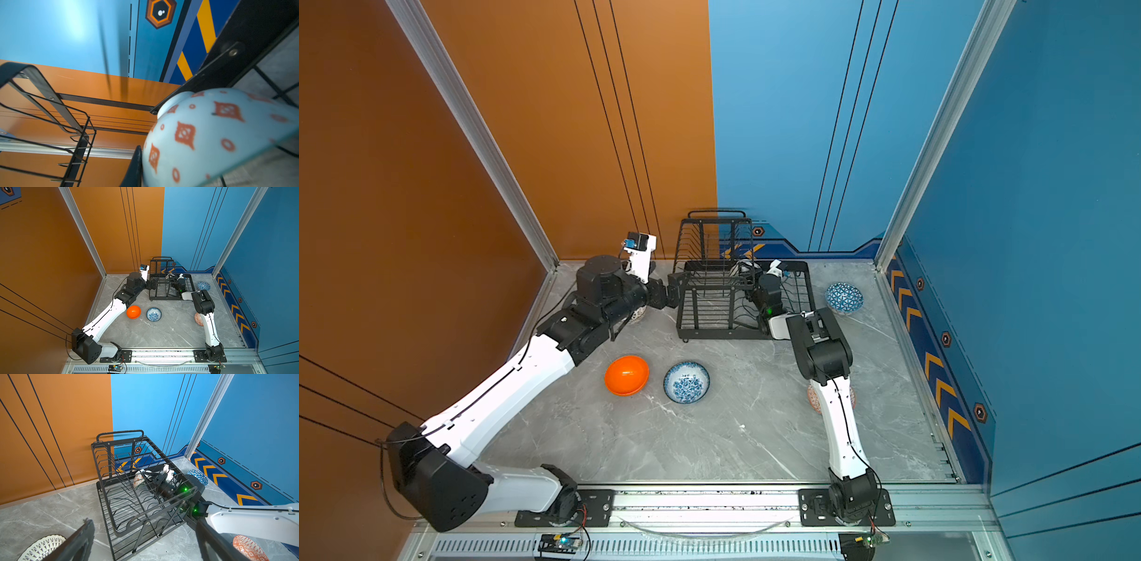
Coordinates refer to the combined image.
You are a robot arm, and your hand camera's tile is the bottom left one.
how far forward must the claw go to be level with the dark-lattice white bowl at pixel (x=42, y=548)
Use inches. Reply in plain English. The along-axis distance from the fingertips to the dark-lattice white bowl at pixel (x=42, y=548) works out to 4.3 inches.
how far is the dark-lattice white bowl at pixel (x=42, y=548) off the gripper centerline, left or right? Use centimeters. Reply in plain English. I need to move sideways to line up with the dark-lattice white bowl at pixel (x=42, y=548), and the move is 29.4 centimeters left.
